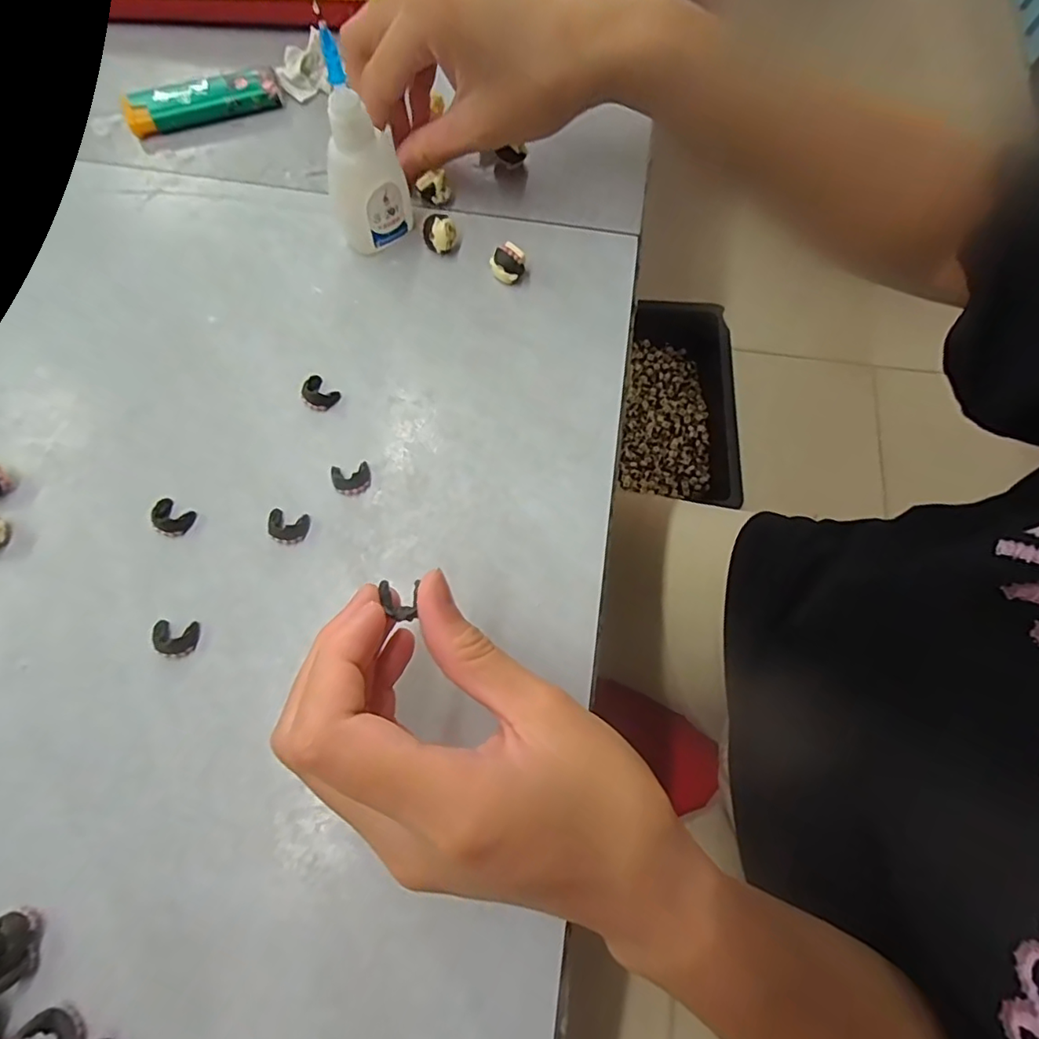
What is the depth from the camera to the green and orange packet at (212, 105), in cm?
30.6
